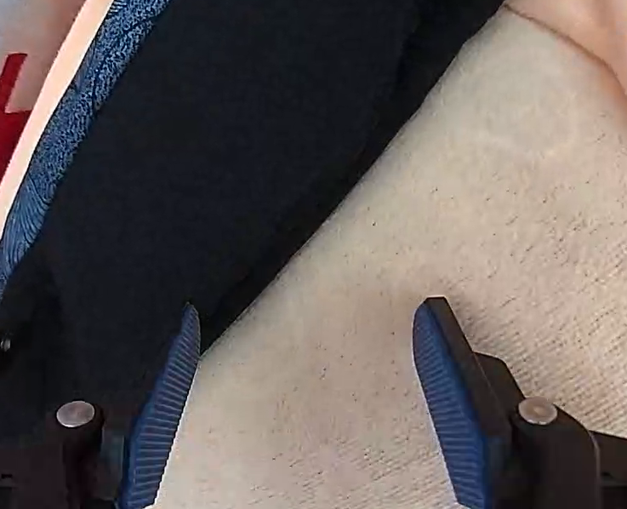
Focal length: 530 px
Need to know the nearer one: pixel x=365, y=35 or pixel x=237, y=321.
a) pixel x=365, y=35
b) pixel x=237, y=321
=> a
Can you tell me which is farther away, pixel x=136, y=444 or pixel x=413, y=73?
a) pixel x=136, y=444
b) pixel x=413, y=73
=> b
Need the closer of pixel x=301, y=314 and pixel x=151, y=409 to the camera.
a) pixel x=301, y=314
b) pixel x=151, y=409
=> b
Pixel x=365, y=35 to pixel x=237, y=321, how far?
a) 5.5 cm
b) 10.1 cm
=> b
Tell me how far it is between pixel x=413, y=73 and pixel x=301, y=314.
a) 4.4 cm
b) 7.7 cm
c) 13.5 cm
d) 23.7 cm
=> b
